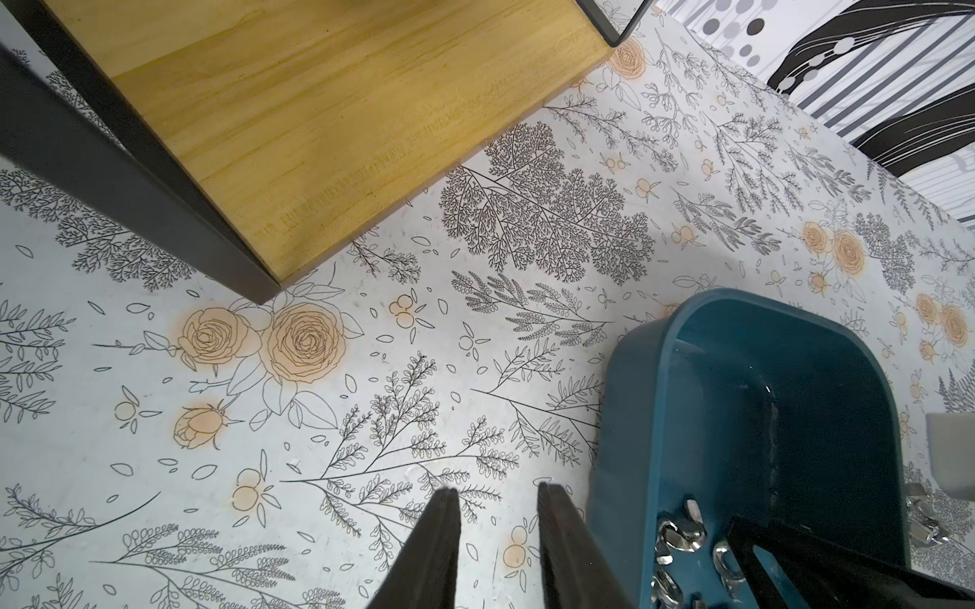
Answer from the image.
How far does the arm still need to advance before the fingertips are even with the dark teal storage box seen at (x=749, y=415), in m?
0.121 m
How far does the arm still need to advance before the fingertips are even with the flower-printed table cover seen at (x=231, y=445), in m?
0.053 m
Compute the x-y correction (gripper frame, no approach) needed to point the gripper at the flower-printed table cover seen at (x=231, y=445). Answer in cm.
Left by 12.2 cm; down by 3.9 cm
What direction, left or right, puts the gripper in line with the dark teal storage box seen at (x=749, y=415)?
Right
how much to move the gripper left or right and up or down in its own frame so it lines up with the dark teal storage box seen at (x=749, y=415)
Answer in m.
Right by 0.183 m; down by 0.086 m
